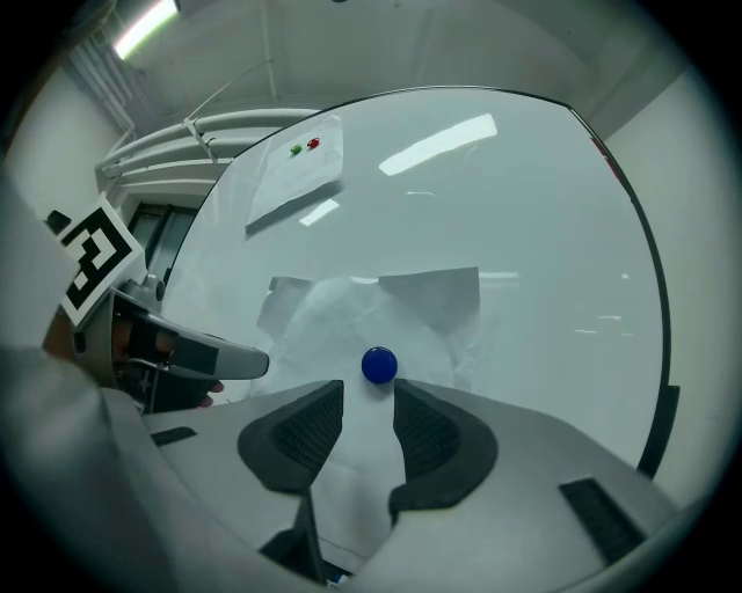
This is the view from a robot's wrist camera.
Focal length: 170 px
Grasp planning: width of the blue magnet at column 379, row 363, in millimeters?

28 millimeters.

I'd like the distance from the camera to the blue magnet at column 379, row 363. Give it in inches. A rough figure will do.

5 inches.

